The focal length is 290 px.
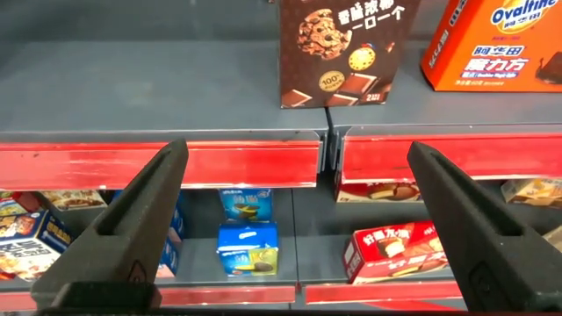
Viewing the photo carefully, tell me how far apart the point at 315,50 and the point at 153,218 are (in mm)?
150

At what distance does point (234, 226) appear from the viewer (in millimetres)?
447

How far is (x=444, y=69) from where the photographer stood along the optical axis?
8.60 inches

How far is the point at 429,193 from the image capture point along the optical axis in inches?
4.20

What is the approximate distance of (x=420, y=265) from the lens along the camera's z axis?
1.507 feet

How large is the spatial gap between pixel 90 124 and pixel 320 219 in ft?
1.439

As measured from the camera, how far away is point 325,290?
1.639ft

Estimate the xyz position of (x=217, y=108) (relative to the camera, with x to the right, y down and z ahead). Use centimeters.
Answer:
(-5.1, -4.0, 23.2)

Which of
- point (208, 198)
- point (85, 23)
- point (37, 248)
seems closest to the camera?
point (85, 23)

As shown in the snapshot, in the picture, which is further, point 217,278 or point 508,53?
point 217,278

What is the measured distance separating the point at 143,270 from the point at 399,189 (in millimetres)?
557

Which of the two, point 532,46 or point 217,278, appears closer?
point 532,46

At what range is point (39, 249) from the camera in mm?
422

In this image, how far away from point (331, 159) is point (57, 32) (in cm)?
33.2

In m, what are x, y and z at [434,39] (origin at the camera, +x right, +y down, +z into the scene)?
(0.126, -0.097, 0.231)

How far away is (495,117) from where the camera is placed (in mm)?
215

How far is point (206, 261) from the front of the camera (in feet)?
1.653

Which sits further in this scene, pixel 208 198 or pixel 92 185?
pixel 208 198

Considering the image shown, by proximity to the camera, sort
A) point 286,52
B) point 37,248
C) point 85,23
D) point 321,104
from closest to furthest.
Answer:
1. point 286,52
2. point 321,104
3. point 85,23
4. point 37,248

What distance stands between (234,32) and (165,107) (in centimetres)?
12.7

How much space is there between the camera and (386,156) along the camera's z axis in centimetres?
21.5

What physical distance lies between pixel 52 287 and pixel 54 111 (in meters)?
0.233

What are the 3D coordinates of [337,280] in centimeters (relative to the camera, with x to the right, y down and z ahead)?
(10.1, 21.5, 49.8)
